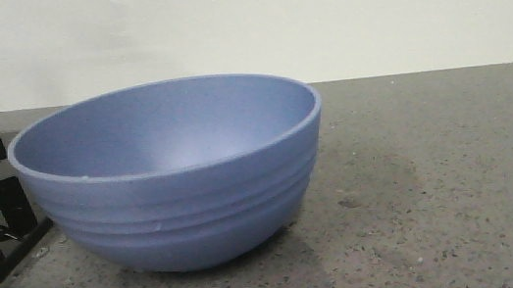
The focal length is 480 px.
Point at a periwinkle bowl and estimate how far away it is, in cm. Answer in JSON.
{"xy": [171, 176], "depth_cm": 17.7}
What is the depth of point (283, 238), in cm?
26.6
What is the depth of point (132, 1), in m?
0.517
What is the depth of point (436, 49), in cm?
54.5
